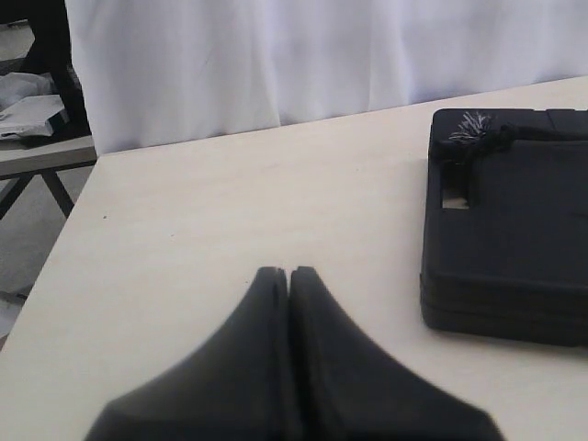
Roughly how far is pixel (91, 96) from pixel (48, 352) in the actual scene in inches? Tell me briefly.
Measured point to point, pixel (91, 96) and pixel (48, 352) are 13.1in apart.
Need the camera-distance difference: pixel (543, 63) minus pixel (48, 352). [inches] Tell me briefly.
Depth-wise, pixel (543, 63) exceeds pixel (48, 352) by 10.4in.
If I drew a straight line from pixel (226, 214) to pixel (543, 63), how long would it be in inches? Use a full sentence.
The vector from pixel (226, 214) to pixel (543, 63) has a length of 18.8in.
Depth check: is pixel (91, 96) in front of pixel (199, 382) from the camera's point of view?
no
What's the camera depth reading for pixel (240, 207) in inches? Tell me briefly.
The camera is separated from pixel (240, 207) by 18.8in.
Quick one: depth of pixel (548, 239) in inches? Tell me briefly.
The camera's distance to pixel (548, 239) comes out to 12.6in.
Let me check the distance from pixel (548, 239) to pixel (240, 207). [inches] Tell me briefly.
From pixel (548, 239) to pixel (240, 207) it is 11.2in.
